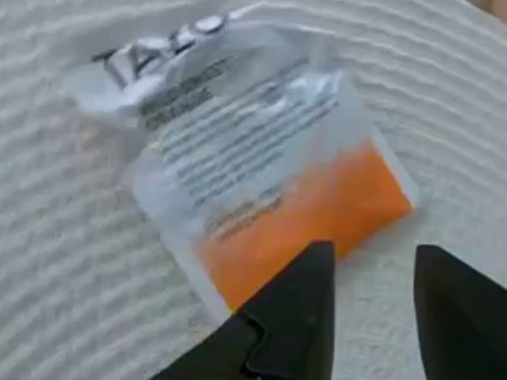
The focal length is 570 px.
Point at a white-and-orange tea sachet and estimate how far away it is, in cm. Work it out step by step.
Location: (259, 169)
Endpoints: (138, 205), (347, 74)
Size in pixels = √((347 − 138)² + (205 − 74)²) = 247 px
True size ≈ 6.6 cm
Depth = focal length × true size / size in pixels = 570 × 6.6 / 247 = 15.2 cm
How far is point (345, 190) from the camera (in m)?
0.155
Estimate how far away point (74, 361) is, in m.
0.130
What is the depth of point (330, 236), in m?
0.152
